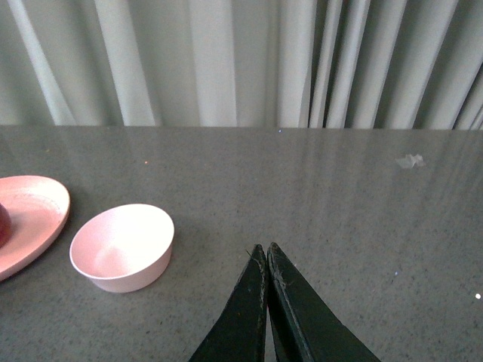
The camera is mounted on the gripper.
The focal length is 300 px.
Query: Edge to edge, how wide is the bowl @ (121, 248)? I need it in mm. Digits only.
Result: 120
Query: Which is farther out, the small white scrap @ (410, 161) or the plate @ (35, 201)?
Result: small white scrap
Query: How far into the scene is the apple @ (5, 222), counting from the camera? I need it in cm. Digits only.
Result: 40.4
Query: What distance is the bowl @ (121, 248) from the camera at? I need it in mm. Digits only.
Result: 392
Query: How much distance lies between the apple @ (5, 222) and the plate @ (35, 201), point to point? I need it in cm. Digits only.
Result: 6.9
